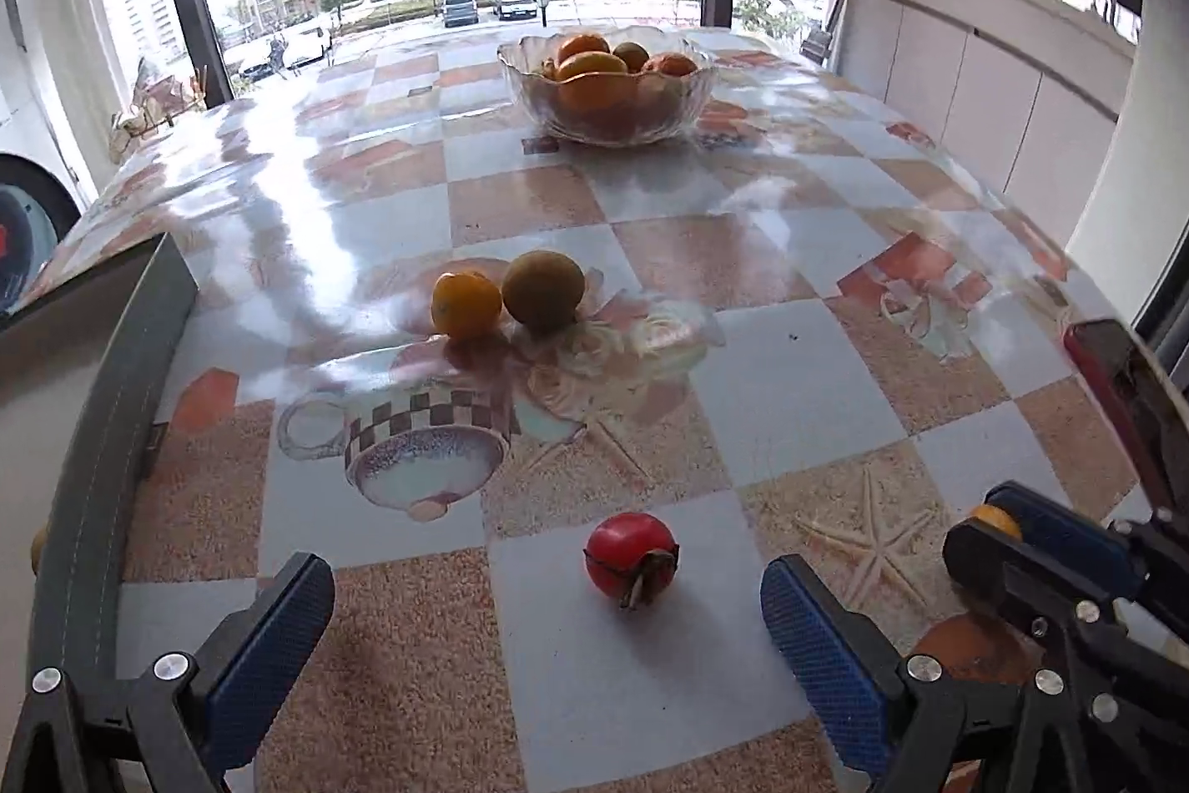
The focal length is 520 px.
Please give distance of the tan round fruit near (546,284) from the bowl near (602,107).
135 mm
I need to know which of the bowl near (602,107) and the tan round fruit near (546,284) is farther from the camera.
The bowl
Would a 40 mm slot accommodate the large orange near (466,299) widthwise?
Yep
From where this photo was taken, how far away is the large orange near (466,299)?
157 mm
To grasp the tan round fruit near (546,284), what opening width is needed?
25 mm
